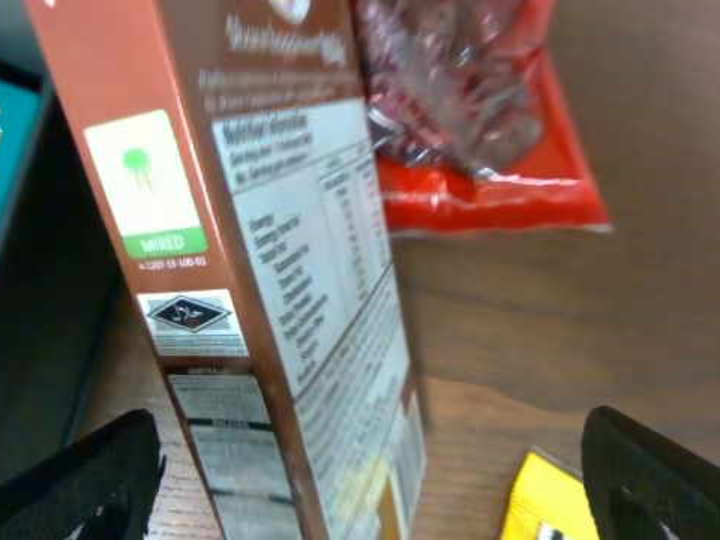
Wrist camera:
What's the camera's distance to the surface at (473, 387)?
Options: 8.7 cm | 4.1 cm | 18.4 cm

18.4 cm

Estimate how far from the lens the surface at (428, 47) is.
Options: 8.4 cm | 5.1 cm | 14.0 cm

14.0 cm

Can you measure the surface at (173, 308) to the surface at (620, 152)?
Options: 37.9 cm | 143.4 cm | 19.5 cm | 73.7 cm

19.5 cm

How far into the scene is the surface at (701, 359), counting from the camera?
Options: 21.0 cm | 212.2 cm | 45.5 cm | 98.2 cm

21.0 cm

Which is the closer of the two, the surface at (173, 308) or the surface at (620, 152)?
Options: the surface at (173, 308) | the surface at (620, 152)

the surface at (173, 308)

The surface at (684, 215) is how far from the camera?
Options: 10.5 cm | 5.2 cm | 20.9 cm

20.9 cm

